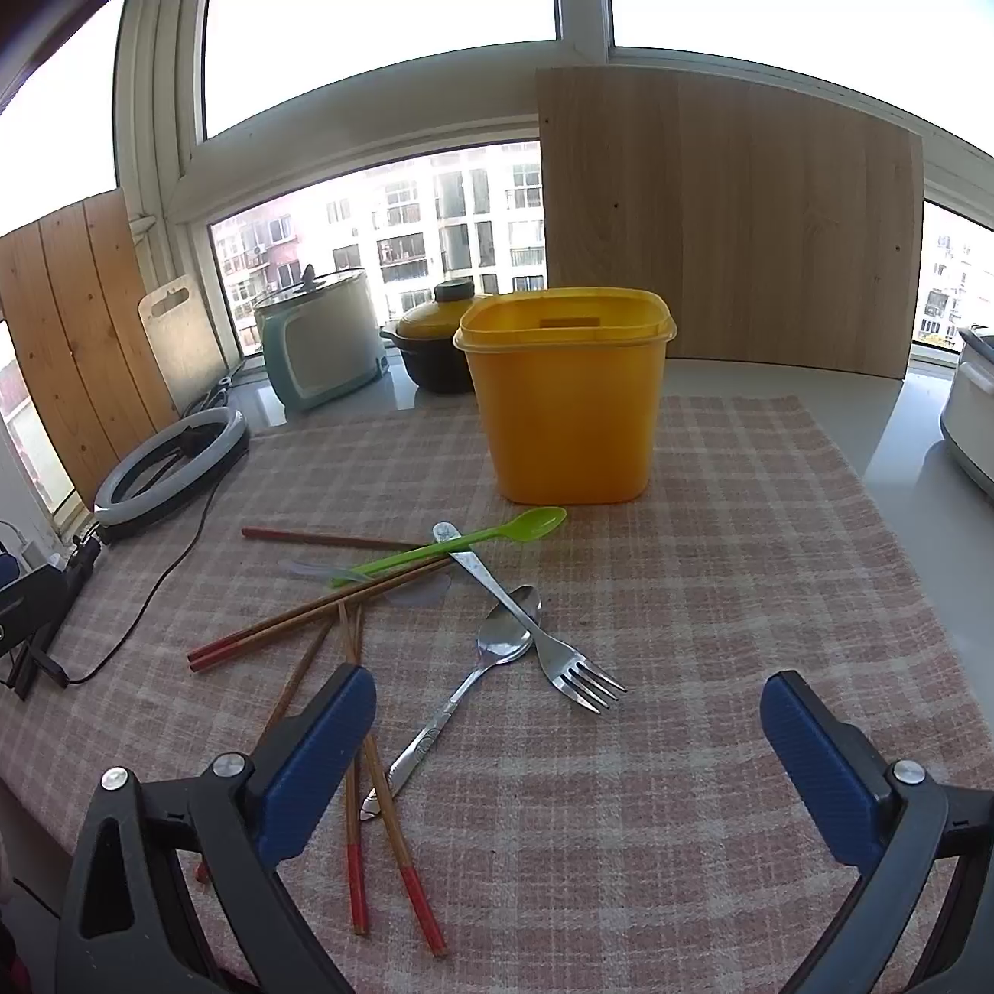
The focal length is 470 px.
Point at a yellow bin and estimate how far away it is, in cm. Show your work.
Position in the image: (569, 398)
Edges: (476, 399), (660, 394)
Size in the image = √((660 - 476)² + (399 - 394)²) = 184 px
Real size ≈ 12.3 cm
Distance = focal length · real size / size in the image = 470 · 12.3 / 184 = 31.4 cm
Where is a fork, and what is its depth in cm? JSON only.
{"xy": [538, 635], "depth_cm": 26.6}
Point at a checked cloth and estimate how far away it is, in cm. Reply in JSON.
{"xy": [752, 612], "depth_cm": 27.4}
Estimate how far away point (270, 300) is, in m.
0.491
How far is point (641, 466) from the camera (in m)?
0.343
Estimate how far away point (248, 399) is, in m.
0.602
